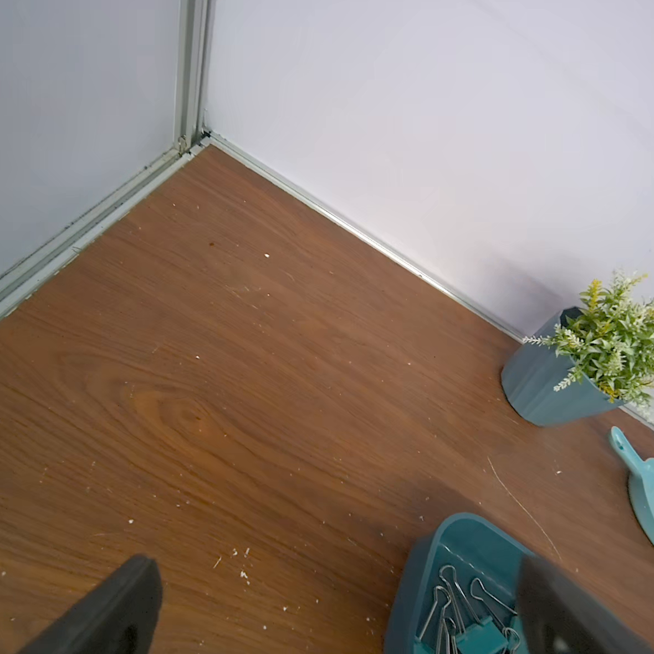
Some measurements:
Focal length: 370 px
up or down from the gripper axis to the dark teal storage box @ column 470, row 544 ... down
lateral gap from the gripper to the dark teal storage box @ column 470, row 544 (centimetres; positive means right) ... 14.7
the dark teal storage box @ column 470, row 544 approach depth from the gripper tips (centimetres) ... 20.2
